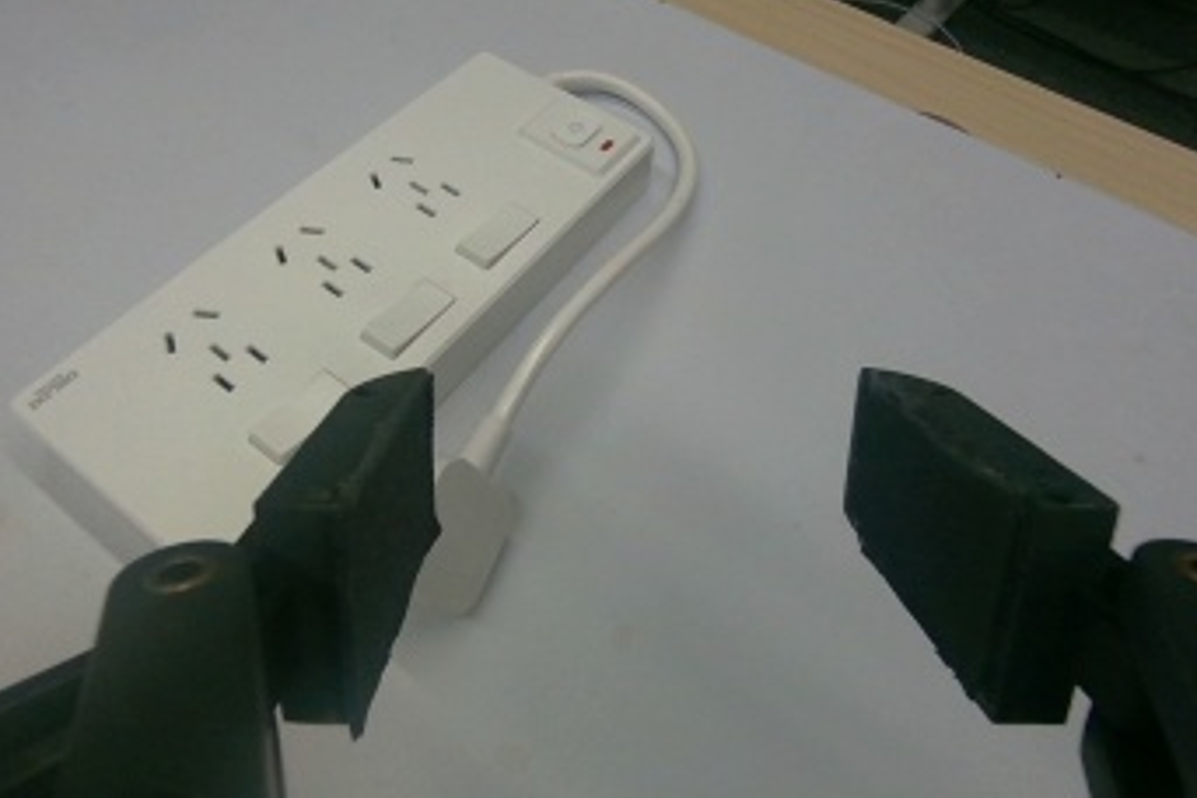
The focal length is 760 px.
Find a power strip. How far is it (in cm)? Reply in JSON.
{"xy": [397, 264], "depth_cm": 25.0}
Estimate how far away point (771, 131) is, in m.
0.332
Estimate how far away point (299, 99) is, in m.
0.328
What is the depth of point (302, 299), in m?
0.241
